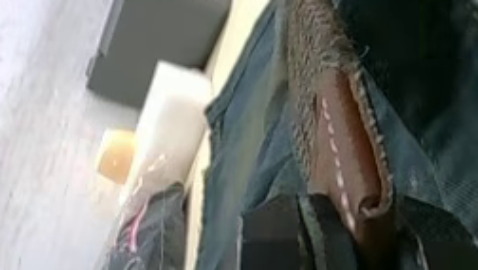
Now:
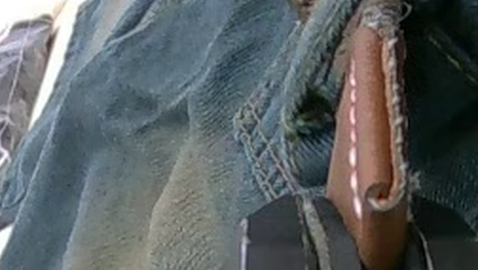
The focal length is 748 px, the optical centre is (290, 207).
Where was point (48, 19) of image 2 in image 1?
[179, 186]
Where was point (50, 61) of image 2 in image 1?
[189, 227]
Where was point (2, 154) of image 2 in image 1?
out of view
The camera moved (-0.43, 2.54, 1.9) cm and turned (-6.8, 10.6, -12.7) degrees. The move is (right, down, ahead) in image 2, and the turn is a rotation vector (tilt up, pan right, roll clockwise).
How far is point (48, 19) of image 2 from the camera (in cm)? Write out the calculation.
Match in image 1: (179, 186)
Lens distortion: small
With the camera's turn undone = (179, 186) rotated by (6.8, -10.6, 12.7) degrees = (49, 53)
Parallax in y = 53 - 19 = 34 px
Pixels from centre = 53 - 207 = -154 px
Depth = (focal length * move down - pixels from centre * move ahead) / parallax = (748 * 2.54 - (-154) * 1.9) / 34 = (1899.92 - (-292.6)) / 34 = 2192.52 / 34 = 64.5 cm
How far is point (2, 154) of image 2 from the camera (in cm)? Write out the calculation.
Match in image 1: out of view, so can't triangulate
Estimated depth ~ 52.0 cm
